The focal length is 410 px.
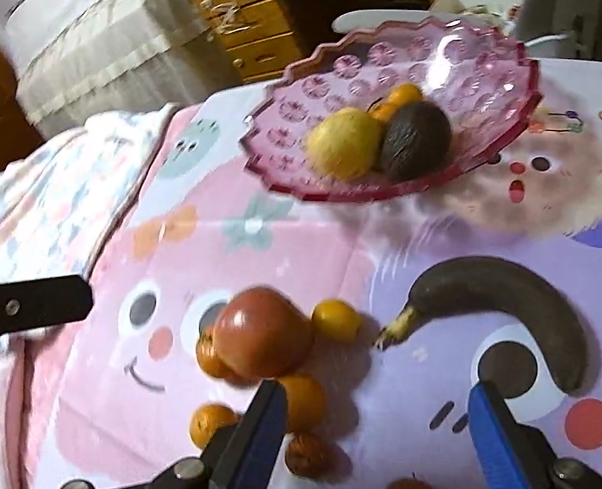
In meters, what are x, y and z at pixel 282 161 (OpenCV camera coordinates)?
(-0.018, -0.075, 0.367)

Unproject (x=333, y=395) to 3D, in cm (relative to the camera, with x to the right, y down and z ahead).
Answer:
(2.0, 10.4, 27.0)

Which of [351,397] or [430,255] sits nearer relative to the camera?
[351,397]

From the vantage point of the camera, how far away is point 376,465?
229 millimetres

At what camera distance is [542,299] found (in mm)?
215

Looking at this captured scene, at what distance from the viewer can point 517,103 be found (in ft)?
0.926

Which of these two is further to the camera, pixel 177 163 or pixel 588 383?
pixel 177 163

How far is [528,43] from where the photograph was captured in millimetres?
493

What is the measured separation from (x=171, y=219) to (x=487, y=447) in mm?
449

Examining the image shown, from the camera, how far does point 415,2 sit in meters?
1.434

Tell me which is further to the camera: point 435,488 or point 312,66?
point 312,66

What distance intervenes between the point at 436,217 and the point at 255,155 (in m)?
0.165

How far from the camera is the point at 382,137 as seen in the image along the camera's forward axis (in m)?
0.328

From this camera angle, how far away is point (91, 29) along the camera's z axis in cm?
145.3

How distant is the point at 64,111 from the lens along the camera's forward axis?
192.2 cm

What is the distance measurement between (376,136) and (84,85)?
191.9 centimetres

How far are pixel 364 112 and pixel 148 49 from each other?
4.786 ft
